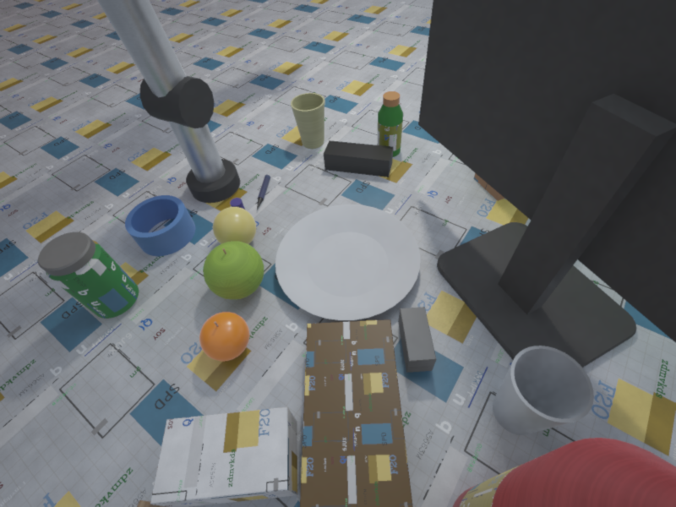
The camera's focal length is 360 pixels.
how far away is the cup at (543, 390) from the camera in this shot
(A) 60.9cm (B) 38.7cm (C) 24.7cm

B

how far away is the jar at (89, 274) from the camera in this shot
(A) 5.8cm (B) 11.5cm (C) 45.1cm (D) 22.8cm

C

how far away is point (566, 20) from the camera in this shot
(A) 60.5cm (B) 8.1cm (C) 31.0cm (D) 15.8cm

C

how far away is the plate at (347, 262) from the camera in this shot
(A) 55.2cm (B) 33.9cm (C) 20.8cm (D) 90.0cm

A

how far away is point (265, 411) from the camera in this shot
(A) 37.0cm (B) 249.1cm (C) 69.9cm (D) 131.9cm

A

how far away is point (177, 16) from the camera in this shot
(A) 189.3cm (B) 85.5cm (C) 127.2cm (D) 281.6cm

C

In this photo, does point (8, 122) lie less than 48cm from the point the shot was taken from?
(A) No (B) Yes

A

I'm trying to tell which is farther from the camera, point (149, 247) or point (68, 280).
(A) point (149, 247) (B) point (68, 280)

A

